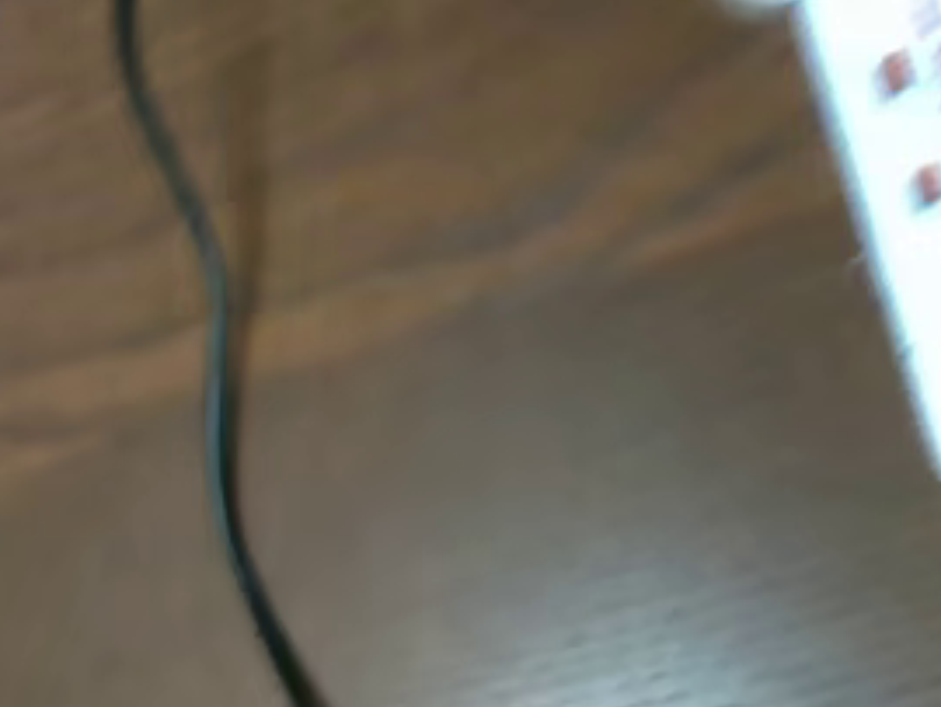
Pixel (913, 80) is 2.5 centimetres above the table.
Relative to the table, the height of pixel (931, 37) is 2.5 centimetres.
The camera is 26.1 centimetres above the table.
